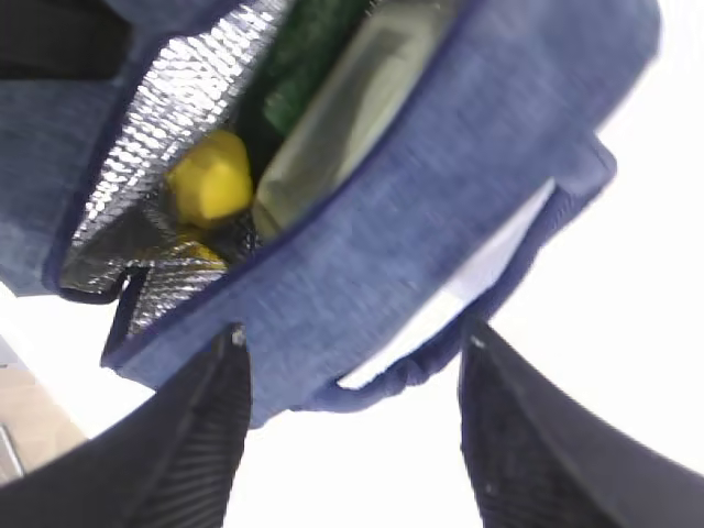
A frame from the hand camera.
Quick one: depth of pixel (x=668, y=351)?
[A] 120mm
[B] 236mm
[C] 463mm
Answer: [B]
Taking depth into account, what's the distance between pixel (x=519, y=460) and pixel (x=160, y=512)?
[A] 107mm
[B] 51mm
Answer: [B]
Find the depth of pixel (x=160, y=512).
[A] 122mm
[B] 67mm
Answer: [B]
What's the range from the camera to pixel (x=173, y=504)?
[A] 35mm
[B] 72mm
Answer: [B]
Order pixel (x=226, y=413) and pixel (x=568, y=450) by distance to the camera: which is closest?
[A] pixel (x=568, y=450)
[B] pixel (x=226, y=413)
Answer: [A]
Estimate the real-world distance between pixel (x=174, y=388) and pixel (x=173, y=504).
[A] 39mm
[B] 21mm
Answer: [B]
I'd like the distance from the camera to pixel (x=519, y=460).
[A] 81mm
[B] 213mm
[C] 131mm
Answer: [A]
